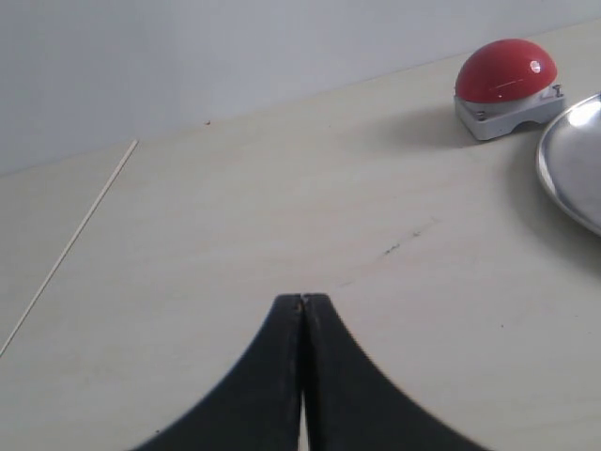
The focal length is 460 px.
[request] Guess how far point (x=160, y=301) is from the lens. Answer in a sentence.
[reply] Looking through the camera, point (x=160, y=301) is about 40.6 centimeters away.
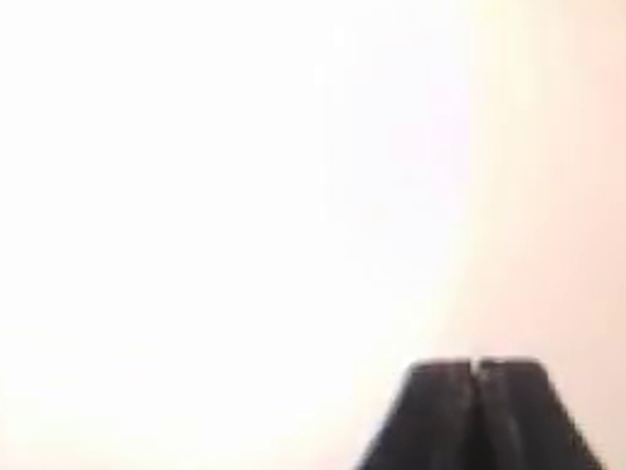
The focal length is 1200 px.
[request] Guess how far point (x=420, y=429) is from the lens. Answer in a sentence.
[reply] Looking through the camera, point (x=420, y=429) is about 10.0 centimeters away.
